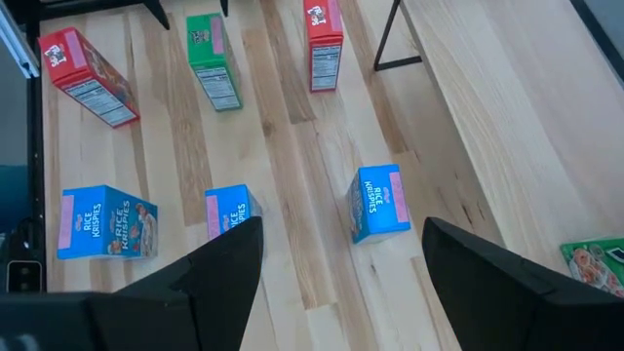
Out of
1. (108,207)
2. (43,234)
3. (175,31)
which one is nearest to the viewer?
(108,207)

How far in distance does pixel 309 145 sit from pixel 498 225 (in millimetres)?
273

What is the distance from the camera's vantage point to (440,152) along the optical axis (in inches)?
18.87

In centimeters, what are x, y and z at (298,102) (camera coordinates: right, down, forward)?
(-2.7, -11.7, 49.7)

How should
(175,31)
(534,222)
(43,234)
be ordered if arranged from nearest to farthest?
(534,222) < (43,234) < (175,31)

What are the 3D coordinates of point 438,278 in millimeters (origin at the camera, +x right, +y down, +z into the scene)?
(37, 30, 94)

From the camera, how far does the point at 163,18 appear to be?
1.127 feet

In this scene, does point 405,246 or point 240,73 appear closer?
point 405,246

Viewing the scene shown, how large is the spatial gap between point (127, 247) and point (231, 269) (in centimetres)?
34.6

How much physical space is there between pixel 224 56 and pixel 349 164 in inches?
8.79

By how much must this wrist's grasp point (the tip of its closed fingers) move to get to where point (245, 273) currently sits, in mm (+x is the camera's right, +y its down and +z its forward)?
(-30, 7, -24)

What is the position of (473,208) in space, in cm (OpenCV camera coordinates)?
(22.8, 4.5, 45.5)

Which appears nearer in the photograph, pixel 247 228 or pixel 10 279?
pixel 247 228

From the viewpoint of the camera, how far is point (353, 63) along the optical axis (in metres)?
0.52

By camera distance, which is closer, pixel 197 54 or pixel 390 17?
pixel 197 54

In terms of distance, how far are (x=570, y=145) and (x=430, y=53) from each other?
0.571 feet

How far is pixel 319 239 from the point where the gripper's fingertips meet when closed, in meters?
0.34

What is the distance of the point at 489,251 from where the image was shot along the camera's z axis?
0.08 meters

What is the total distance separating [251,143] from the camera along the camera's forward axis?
0.47 metres

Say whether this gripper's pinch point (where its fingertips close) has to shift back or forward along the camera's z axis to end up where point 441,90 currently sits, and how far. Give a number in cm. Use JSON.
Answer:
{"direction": "forward", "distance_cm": 23.0}

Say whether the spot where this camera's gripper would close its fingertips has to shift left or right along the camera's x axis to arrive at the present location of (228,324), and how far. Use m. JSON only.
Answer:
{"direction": "left", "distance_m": 0.032}

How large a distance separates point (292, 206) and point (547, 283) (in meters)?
0.40

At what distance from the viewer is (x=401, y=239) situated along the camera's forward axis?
0.44 meters

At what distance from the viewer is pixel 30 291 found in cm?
38.4

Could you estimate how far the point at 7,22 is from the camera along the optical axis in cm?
46.2

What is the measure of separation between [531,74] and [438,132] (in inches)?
6.21

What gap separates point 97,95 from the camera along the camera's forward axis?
15.88 inches
